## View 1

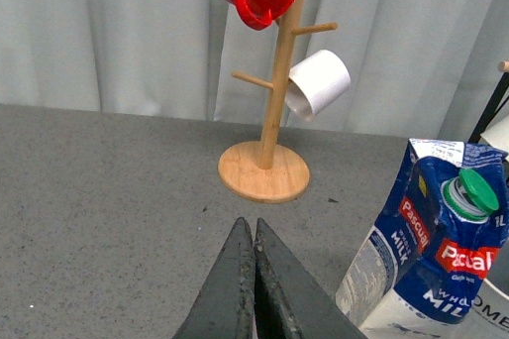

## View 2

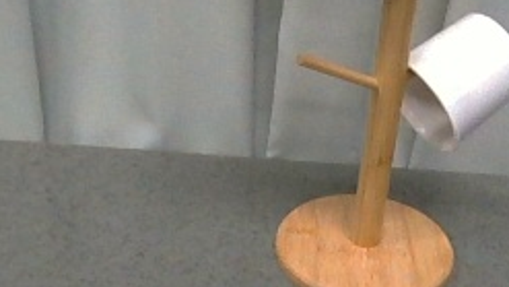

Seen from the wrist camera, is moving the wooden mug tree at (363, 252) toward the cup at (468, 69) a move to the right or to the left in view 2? right
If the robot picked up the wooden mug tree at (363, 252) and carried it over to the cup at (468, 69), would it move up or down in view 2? up
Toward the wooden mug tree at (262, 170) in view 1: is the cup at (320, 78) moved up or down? down
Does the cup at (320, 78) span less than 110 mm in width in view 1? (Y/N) Y
